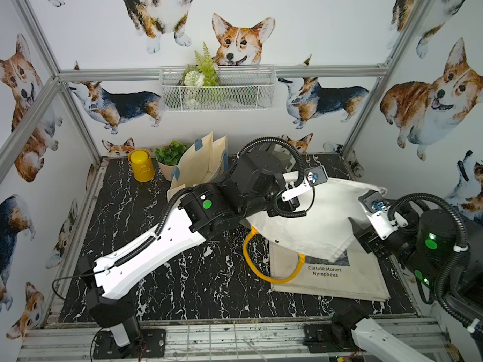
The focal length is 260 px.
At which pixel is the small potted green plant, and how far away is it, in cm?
(168, 157), 104.5 cm
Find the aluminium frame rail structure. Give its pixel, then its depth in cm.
(265, 346), 75.4 cm
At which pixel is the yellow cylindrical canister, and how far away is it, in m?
(142, 167), 1.081 m
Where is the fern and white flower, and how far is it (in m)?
(197, 76), 0.840 m
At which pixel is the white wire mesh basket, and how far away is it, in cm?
(238, 88), 86.3 cm
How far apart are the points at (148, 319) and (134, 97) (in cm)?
79.5
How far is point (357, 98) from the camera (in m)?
1.063
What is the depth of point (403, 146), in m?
0.923
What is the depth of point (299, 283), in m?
0.843
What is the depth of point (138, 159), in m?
1.084
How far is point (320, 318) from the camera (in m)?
0.809
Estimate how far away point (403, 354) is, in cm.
54.5
